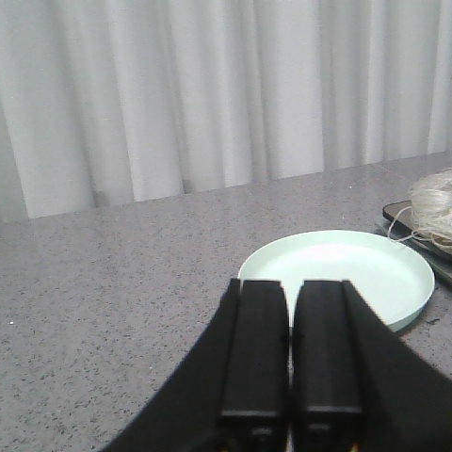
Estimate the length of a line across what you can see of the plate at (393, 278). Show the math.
Real span ≈ 18.2 cm
Edge pixels: (238, 275), (433, 282)
Span in the image = sqrt((433 - 238)^2 + (282 - 275)^2) = 195 px
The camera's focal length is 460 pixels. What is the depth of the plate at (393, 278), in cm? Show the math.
Distance from the camera = focal length * real span / span in the image = 460 * 18.2 / 195 = 42.9 cm
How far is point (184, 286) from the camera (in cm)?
47.1
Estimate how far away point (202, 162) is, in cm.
76.2
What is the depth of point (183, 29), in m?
0.684
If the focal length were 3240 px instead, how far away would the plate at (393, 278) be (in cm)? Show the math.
Distance from the camera = focal length * real span / span in the image = 3240 * 18.2 / 195 = 302.4 cm
